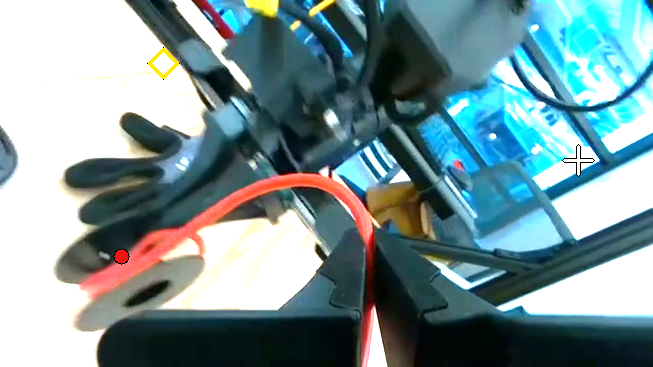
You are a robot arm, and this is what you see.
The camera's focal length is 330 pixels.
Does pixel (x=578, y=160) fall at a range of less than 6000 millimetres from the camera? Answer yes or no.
yes

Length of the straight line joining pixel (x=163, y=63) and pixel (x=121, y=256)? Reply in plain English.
The 3D distance between pixel (x=163, y=63) and pixel (x=121, y=256) comes to 390 millimetres.

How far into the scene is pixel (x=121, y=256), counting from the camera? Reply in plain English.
The camera depth at pixel (x=121, y=256) is 175 millimetres.

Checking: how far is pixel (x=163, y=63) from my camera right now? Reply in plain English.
From the viewpoint of this photo, pixel (x=163, y=63) is 474 millimetres away.

